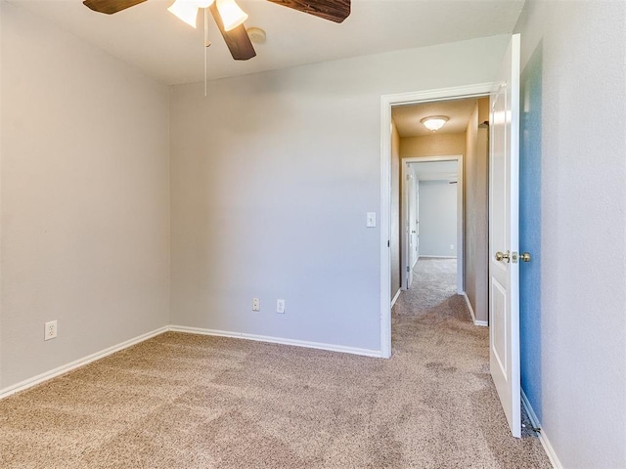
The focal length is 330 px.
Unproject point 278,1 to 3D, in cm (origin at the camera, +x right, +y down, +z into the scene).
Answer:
(-16, -106, 152)

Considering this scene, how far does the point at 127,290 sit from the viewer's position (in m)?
2.83

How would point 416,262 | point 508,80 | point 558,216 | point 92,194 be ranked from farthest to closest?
point 416,262 > point 92,194 > point 508,80 > point 558,216

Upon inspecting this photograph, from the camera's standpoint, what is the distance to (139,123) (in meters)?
2.91

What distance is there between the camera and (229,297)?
3.07 m

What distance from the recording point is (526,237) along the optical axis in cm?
182

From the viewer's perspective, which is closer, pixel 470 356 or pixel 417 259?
pixel 470 356

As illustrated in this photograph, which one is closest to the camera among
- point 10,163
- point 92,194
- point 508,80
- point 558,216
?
point 558,216

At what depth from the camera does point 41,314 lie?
2.20m

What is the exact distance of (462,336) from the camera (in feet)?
10.1

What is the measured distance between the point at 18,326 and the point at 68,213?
2.56 ft

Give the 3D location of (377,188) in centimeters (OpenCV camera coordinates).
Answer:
(50, -36, 260)

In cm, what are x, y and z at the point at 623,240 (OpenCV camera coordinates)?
(89, 2, 96)

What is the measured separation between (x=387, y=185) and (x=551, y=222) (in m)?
1.24

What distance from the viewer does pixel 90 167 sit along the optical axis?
250 cm

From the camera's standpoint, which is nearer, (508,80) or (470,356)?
(508,80)

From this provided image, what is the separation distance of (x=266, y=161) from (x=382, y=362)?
74.3 inches

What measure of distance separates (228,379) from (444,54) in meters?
2.75

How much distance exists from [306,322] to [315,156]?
4.58 ft

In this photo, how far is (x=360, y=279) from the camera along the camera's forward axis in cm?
267

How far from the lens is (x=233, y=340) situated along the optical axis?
297cm

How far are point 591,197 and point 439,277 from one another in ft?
18.0

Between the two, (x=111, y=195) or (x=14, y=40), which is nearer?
(x=14, y=40)
